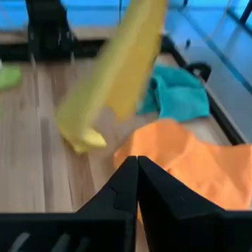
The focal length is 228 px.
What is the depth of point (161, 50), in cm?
72.5
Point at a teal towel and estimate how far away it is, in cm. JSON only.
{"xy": [173, 94], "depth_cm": 54.1}
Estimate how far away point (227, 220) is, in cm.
3.5
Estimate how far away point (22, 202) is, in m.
0.380
